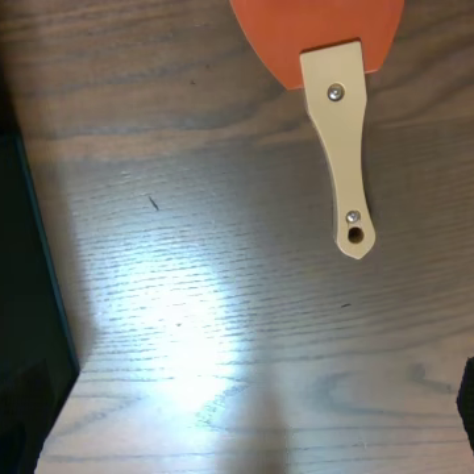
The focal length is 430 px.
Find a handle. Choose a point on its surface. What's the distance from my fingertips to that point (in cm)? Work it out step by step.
Where the fingertips would meet: at (252, 392), depth ≈ 9.5 cm
Handle: at (331, 65), depth ≈ 23.2 cm
Ahead = object depth − fingertip depth = 23.2 − 9.5 = 13.7 cm
Right of the fingertips ≈ 4.3 cm
Down from the fingertips ≈ -12.8 cm
Total distance = √(ahead² + right² + down²) = √(13.7² + 4.3² + (-12.8)²) = 19.2 cm
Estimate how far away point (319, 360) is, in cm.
32.1
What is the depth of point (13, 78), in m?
0.248
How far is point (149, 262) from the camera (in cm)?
29.0
